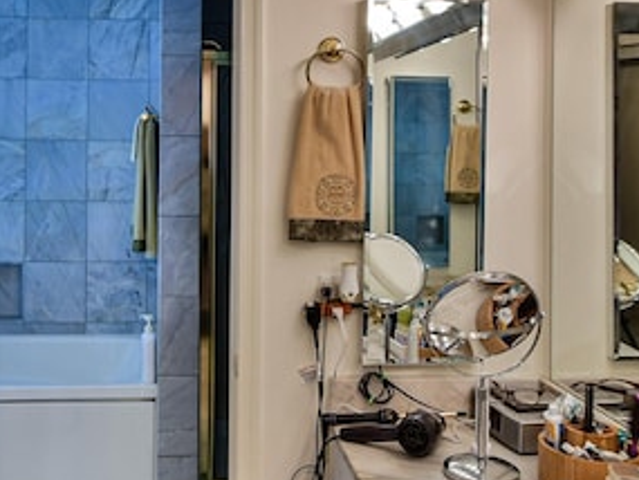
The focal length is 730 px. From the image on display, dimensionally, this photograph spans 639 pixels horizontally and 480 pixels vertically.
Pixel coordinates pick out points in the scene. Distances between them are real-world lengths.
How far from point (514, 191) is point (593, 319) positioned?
0.38m

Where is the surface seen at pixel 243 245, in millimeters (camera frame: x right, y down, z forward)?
(-198, 10, 1847)

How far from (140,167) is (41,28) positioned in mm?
1024

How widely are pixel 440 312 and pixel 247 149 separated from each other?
0.61 m

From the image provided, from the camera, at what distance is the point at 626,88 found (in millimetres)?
1669

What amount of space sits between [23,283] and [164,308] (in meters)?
1.19

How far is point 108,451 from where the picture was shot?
9.45 feet

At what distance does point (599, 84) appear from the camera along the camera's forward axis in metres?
1.75

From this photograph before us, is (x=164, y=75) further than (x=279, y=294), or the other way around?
(x=164, y=75)

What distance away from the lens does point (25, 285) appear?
3.62 metres

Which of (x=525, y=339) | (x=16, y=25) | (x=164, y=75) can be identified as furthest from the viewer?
(x=16, y=25)

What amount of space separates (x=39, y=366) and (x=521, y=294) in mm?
2759

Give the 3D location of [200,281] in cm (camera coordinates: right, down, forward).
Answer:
(-47, 16, 286)

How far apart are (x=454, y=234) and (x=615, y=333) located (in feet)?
1.45

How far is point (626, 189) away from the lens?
169 cm

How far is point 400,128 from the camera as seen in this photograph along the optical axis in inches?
73.9

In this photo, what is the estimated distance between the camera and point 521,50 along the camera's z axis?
1933 mm

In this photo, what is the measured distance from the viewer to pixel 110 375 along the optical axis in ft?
12.0

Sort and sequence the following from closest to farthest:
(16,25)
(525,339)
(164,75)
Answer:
(525,339) → (164,75) → (16,25)

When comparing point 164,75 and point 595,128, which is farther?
point 164,75

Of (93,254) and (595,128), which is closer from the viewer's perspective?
(595,128)

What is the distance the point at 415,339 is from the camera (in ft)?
6.35

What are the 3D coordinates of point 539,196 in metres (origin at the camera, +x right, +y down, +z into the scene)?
(0.58, -0.12, 1.99)
